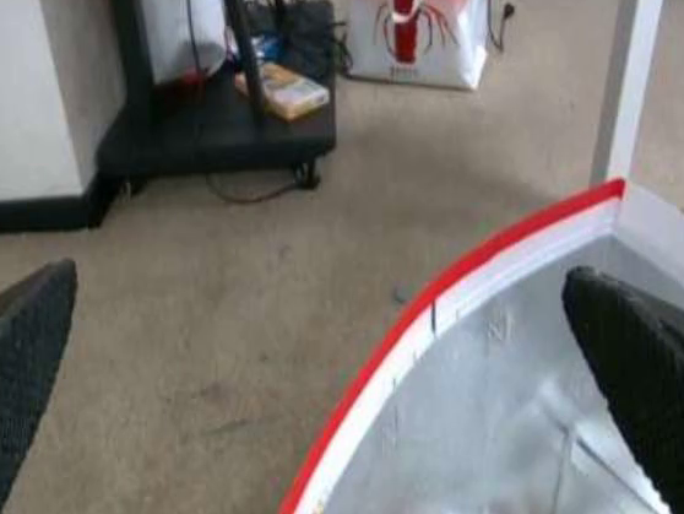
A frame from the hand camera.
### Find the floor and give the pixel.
(x=167, y=302)

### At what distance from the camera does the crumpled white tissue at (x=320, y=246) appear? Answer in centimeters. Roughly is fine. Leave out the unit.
Not in view.

